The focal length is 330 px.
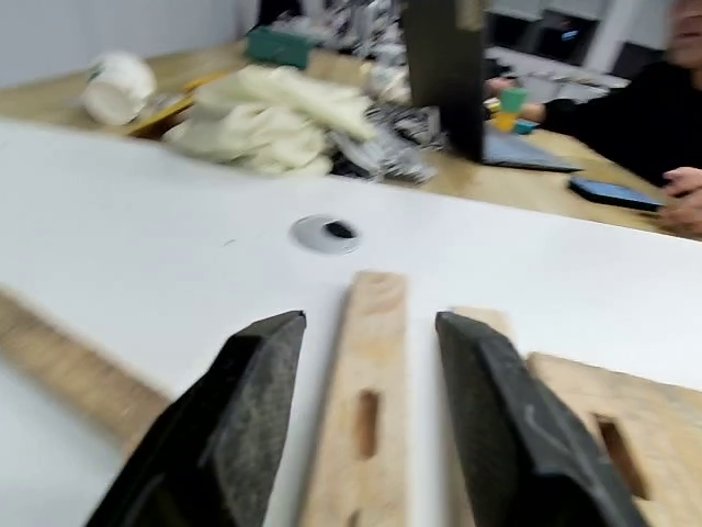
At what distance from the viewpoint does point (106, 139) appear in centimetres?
34.1

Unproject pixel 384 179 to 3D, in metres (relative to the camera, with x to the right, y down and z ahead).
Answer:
(0.028, -0.146, 0.435)

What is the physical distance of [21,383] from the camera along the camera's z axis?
0.470ft

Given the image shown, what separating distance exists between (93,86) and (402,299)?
1.520ft

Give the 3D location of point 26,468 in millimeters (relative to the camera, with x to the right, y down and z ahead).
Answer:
(-125, 66, 121)

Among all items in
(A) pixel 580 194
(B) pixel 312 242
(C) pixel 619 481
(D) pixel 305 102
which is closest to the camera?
(C) pixel 619 481

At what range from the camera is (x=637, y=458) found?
0.13 meters

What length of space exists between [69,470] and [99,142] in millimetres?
343

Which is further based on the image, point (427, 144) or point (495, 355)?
point (427, 144)

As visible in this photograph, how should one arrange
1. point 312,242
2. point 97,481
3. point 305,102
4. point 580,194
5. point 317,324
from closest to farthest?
1. point 97,481
2. point 317,324
3. point 312,242
4. point 305,102
5. point 580,194

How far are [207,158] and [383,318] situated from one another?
11.30 inches

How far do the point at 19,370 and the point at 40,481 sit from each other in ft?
0.19

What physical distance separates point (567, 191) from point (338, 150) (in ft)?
1.24

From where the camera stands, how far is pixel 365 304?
19.2cm

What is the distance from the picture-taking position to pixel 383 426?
0.14 metres

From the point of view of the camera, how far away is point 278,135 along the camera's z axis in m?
0.35

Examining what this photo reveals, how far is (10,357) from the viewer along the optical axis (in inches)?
5.78

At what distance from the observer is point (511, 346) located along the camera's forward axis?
7.0 centimetres

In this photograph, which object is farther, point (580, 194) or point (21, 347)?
point (580, 194)

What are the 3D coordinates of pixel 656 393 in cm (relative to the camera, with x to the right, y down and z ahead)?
(13.7, 4.8, 15.5)

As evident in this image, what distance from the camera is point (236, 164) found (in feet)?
1.16

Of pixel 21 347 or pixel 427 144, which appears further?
pixel 427 144

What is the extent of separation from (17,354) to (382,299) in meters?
0.17
